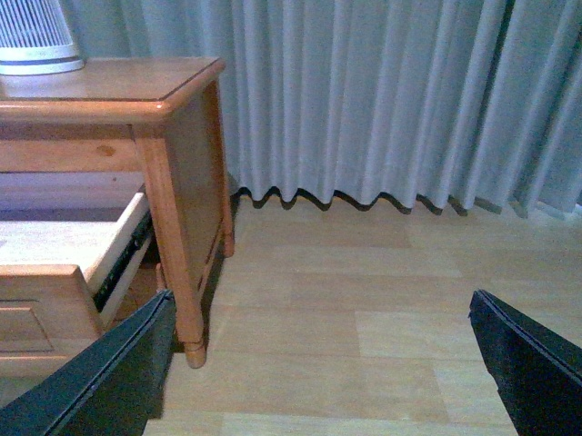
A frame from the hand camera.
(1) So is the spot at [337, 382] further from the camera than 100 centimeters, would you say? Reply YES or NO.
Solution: NO
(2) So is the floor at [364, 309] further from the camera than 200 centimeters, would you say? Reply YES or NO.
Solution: NO
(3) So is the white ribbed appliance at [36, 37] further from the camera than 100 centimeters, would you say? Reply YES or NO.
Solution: NO
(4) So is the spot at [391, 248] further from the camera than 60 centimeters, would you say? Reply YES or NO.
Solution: YES
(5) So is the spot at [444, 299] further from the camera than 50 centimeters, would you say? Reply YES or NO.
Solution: YES
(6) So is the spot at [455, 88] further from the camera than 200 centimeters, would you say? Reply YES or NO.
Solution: NO
